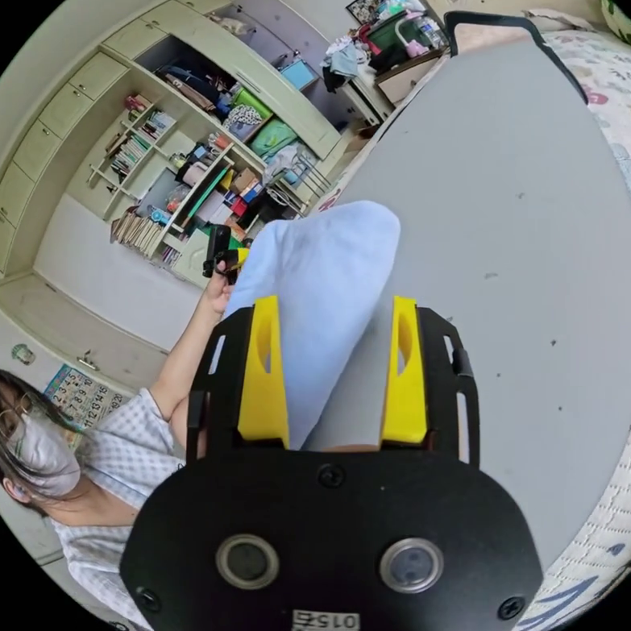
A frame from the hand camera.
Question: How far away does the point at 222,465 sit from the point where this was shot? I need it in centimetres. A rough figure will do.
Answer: 5 centimetres.

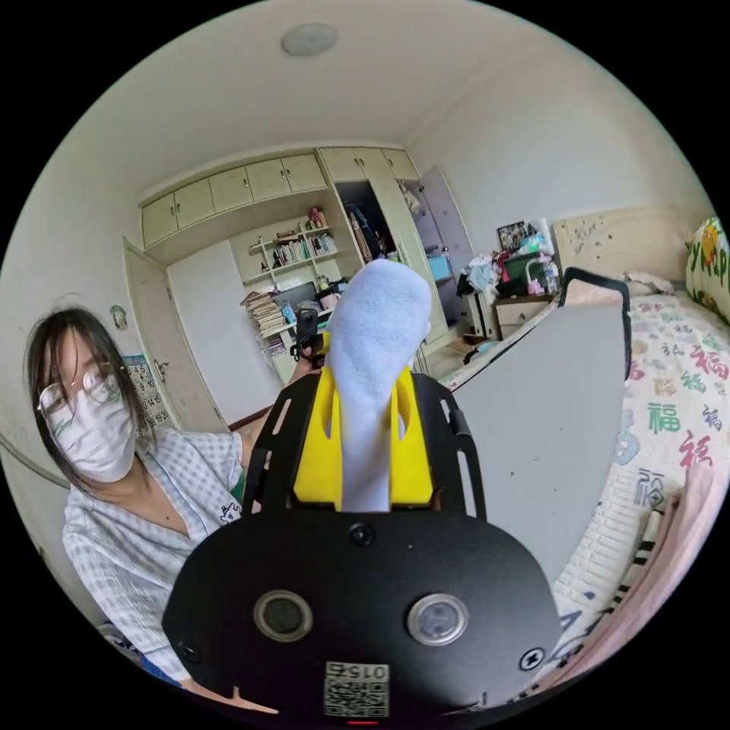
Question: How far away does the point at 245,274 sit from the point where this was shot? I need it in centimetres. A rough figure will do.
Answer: 223 centimetres.

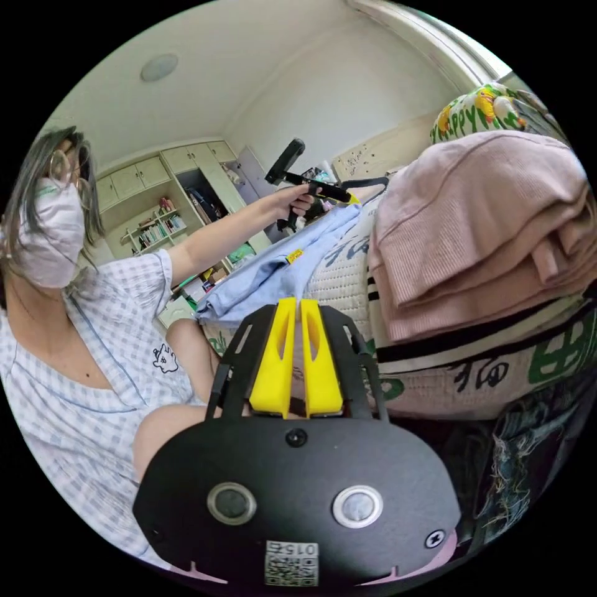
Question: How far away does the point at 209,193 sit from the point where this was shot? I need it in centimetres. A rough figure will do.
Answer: 234 centimetres.

